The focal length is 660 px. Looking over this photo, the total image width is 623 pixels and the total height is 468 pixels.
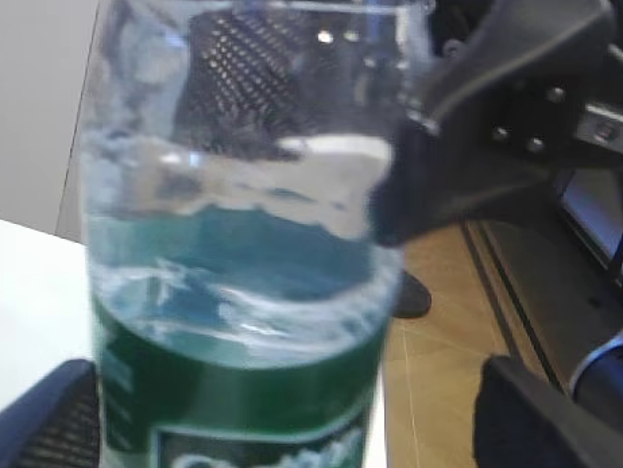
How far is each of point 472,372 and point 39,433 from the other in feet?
7.403

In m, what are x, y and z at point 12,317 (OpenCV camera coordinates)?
(-0.266, 0.074, 0.581)

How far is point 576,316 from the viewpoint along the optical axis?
289.2 centimetres

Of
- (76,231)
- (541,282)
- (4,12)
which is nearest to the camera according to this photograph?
(4,12)

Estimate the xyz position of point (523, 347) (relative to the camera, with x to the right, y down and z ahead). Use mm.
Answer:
(784, 419, 2518)

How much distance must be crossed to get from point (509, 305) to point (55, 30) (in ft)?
6.654

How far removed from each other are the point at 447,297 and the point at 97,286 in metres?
2.687

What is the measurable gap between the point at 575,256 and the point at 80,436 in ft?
12.367

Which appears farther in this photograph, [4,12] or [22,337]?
[4,12]

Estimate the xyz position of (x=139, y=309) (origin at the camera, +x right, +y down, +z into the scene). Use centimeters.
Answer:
(-2.6, 1.2, 10.1)

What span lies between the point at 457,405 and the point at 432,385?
99 millimetres

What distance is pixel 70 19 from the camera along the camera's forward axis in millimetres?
1771

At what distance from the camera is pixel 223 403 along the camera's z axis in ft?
0.336

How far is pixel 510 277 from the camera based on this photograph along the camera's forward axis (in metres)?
3.104

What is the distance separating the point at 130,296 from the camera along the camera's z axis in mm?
101

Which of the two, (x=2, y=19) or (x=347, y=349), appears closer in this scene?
(x=347, y=349)

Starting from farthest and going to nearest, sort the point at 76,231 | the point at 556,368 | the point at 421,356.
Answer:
the point at 556,368, the point at 421,356, the point at 76,231

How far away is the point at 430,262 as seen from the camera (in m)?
3.007

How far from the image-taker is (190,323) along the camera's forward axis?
99 mm

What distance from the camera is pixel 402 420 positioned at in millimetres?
1876

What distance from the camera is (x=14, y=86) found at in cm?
185.6

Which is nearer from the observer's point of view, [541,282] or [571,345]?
[571,345]

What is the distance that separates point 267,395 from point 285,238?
2.5 cm
